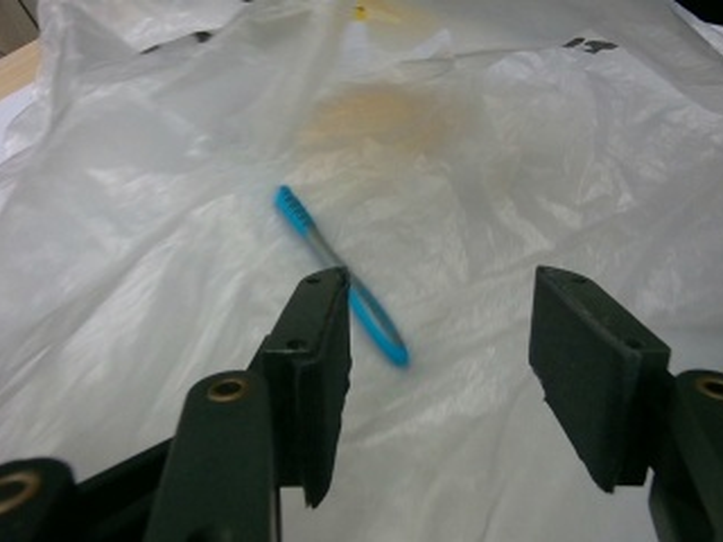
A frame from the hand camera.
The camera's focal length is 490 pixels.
What's the z-distance of the crumpled white plastic bag at pixel (604, 170) from the camera? A rough figure will do.
25 cm
How far away from the viewer does the thin blue pen-like stick at pixel (385, 333) sit? A rough figure will do.
21 cm
Who is nearer to the camera, pixel (710, 163) or pixel (672, 71)?
Pixel (710, 163)
